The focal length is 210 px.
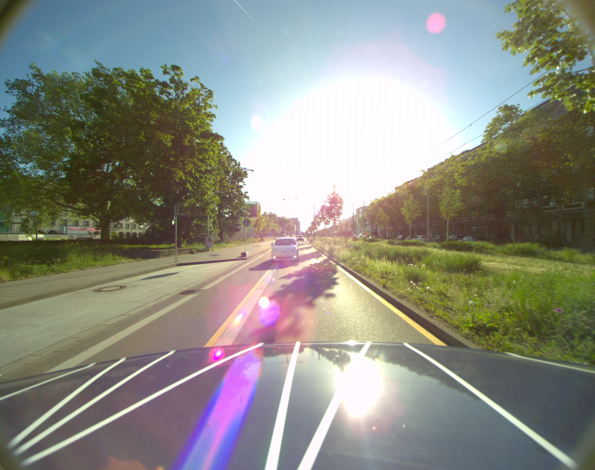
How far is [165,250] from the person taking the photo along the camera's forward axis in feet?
53.6

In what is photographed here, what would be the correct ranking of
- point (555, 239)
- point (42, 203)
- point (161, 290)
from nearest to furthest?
point (161, 290) < point (42, 203) < point (555, 239)

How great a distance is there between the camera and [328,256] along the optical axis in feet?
46.1

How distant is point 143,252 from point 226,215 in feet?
79.3

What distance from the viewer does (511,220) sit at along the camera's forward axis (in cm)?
3495

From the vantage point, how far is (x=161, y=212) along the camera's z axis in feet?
52.5

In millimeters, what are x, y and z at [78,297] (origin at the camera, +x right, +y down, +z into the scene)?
(-6373, 1753, 6059)

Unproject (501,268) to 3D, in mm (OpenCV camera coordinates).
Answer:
(7509, 1161, 7718)

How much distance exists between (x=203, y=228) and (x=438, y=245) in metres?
21.8

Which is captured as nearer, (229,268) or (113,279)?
(113,279)

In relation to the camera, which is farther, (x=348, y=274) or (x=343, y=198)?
(x=343, y=198)

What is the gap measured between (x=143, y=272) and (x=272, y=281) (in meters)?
6.12

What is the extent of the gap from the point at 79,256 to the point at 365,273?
12.5m

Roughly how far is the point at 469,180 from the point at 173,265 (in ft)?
124

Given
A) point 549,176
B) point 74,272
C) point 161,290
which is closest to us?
point 161,290

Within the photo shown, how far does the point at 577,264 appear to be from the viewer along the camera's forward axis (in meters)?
8.93

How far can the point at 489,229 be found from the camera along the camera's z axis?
4348 cm

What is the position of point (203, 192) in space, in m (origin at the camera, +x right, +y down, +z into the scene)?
(-8.50, -3.95, 18.61)

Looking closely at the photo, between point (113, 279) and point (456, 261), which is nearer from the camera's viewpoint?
point (456, 261)

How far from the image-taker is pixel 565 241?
28540 mm

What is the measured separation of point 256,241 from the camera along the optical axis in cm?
4383

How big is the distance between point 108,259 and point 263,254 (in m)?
11.1

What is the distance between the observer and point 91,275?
27.8ft
